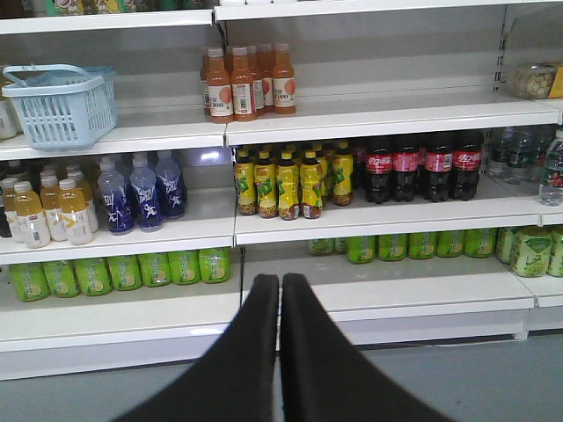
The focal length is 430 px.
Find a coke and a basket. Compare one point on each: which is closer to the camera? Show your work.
Coke: pixel (380, 153), depth: about 131.7 cm
Basket: pixel (65, 105), depth: about 101.0 cm
Depths: 101.0 < 131.7
Closer: basket
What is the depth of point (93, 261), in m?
1.384
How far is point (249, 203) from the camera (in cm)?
133.9
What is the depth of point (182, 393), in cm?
6.5
